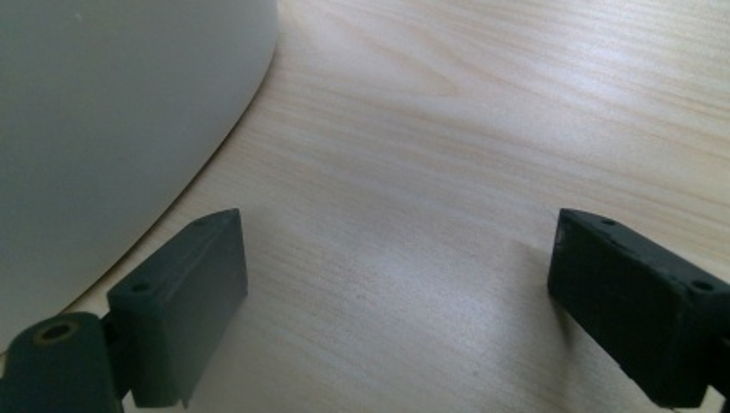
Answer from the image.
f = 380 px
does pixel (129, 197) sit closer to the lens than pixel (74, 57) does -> no
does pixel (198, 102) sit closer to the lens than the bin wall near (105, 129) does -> no
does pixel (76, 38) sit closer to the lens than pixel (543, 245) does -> yes
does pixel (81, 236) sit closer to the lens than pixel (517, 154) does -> yes
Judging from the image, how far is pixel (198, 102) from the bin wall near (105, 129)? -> Estimated: 2.9 cm.
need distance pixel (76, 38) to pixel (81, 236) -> About 4.9 cm, straight-line.
